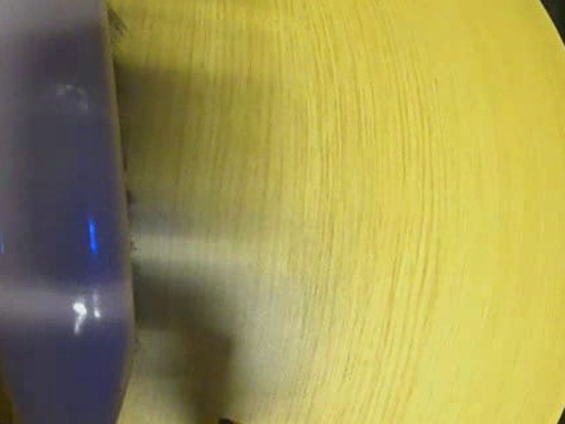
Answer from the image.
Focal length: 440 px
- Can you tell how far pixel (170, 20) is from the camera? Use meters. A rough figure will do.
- 0.13 m
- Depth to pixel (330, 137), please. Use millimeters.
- 149 mm
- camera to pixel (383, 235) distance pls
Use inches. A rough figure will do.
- 6 in
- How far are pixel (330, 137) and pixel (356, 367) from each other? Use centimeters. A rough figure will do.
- 9 cm
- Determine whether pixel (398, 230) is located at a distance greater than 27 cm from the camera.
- No
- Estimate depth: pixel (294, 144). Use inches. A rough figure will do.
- 6 in
